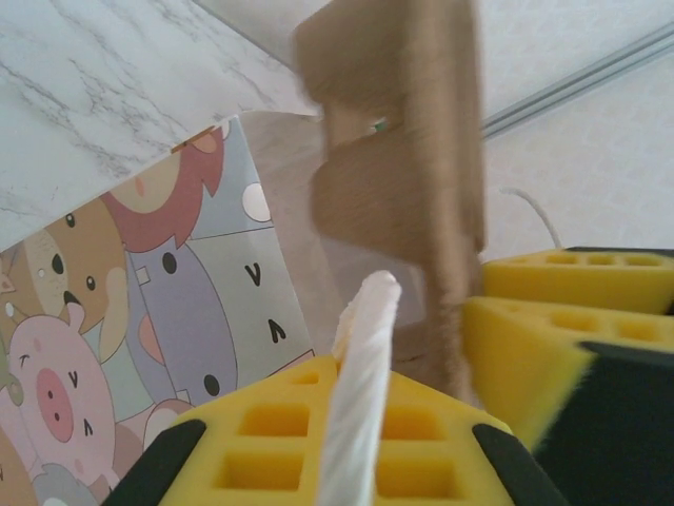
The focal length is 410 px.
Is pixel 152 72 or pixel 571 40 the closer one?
pixel 152 72

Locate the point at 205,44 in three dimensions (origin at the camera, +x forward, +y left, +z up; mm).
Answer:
(525, 166, 267)

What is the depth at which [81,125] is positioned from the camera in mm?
365

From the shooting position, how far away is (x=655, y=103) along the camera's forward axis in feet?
2.344

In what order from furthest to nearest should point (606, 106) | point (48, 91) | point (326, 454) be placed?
point (606, 106), point (48, 91), point (326, 454)

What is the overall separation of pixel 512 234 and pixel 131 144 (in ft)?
2.374

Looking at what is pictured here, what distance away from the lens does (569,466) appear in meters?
0.089

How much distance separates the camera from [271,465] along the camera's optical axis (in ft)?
0.190

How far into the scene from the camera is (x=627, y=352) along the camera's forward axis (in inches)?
3.17

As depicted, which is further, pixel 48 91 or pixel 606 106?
pixel 606 106

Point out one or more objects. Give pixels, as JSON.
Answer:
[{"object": "carrier", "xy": [405, 158]}, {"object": "bag", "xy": [158, 316]}]

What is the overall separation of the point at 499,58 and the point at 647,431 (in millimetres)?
787

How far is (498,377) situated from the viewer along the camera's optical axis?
0.102 meters

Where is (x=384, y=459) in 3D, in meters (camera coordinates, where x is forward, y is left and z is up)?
(0.057, -0.007, -0.029)

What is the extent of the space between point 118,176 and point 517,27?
2.131 ft

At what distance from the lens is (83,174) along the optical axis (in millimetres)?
353

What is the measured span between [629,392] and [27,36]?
0.477 meters

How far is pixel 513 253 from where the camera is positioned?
32.97 inches
